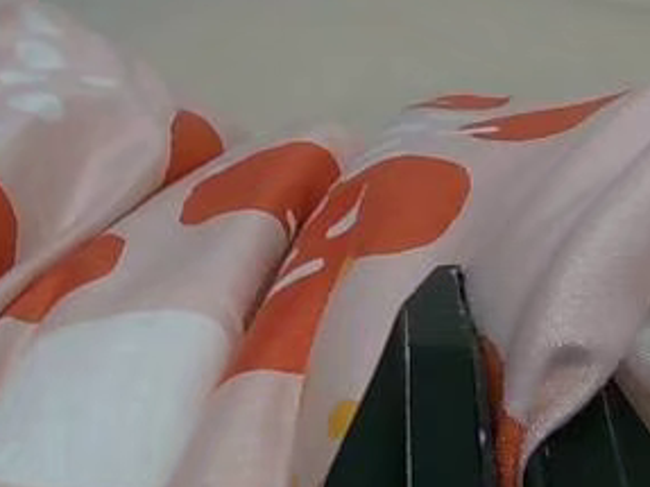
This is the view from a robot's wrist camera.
Guess how far pixel (642, 96) is from the lens. 0.101 m
what is distance between pixel (223, 132) and pixel (592, 270) 0.170 m
What's the extra depth of pixel (66, 243) beyond pixel (297, 345)? 0.058 m
